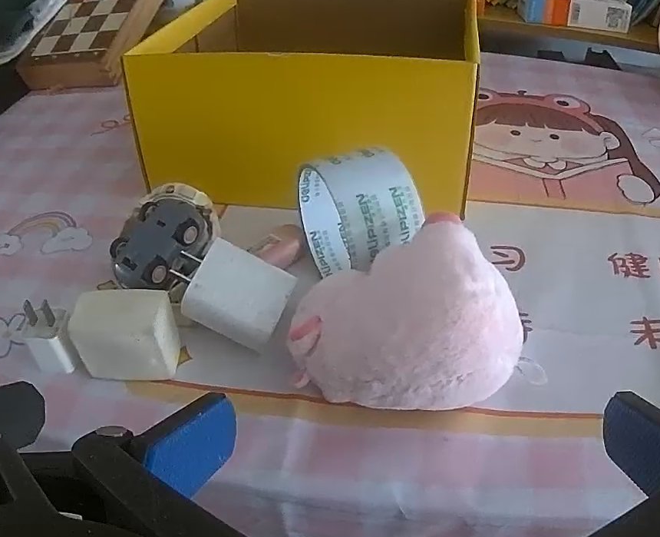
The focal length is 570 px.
Question: Point column 362, row 385 or point column 119, row 246, farther from camera?
Answer: Point column 119, row 246

Question: Would you say point column 264, row 369 is behind point column 549, row 220, depth-wise, from the camera's view?
Answer: No

Question: Depth reading at point column 334, row 16?
Answer: 51.6 cm

Question: Point column 560, row 507 is how far from the camera?
Answer: 22.8 cm

Question: Along the viewing direction, how far away is point column 316, row 101?
Answer: 35.2 cm

